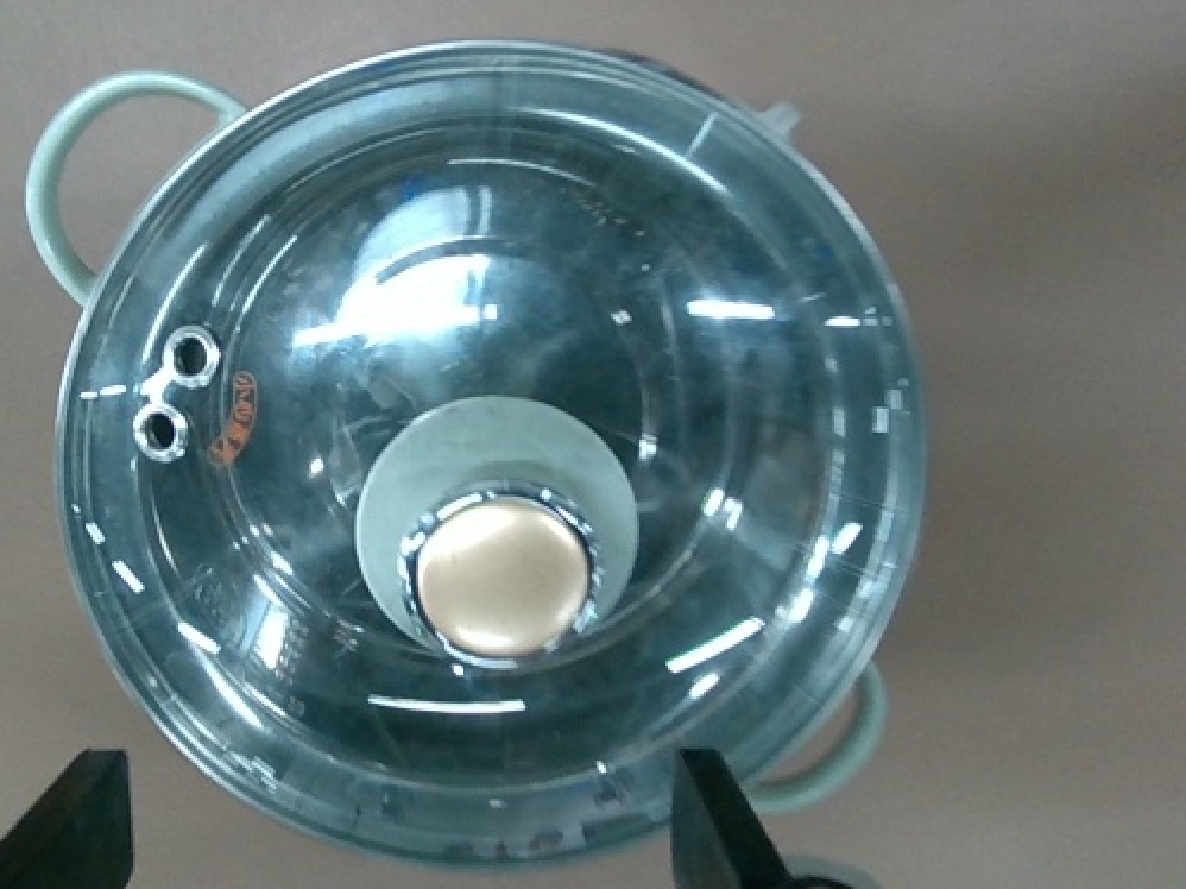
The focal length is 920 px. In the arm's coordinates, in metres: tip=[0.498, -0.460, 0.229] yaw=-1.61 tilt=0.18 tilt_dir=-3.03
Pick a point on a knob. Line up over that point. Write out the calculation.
Knob: pixel (507, 574)
Going straight down, the gripper lands at: (409, 636)
Error right in the image ≈ 0.022 m
Error up in the image ≈ 0.019 m
Image right, in the arm's axes = (cos(yaw), sin(yaw)) = (cos(-1.61), sin(-1.61)) = (-0.039, -0.999)
Image up, in the arm's axes = (-sin(yaw), cos(yaw)) = (0.999, -0.039)
Move = error right × image right + error up × image up = 0.022 × (-0.039, -0.999) + 0.019 × (0.999, -0.039) = (0.018, -0.023) m
Target = tip + move = (0.498, -0.460) + (0.018, -0.023) = (0.516, -0.483) m
Distance to move = √(0.018² + (-0.023)²) = 0.029 m
Lined up before the move (within 0.02 m)? 0.029 ≥ 0.02, so no
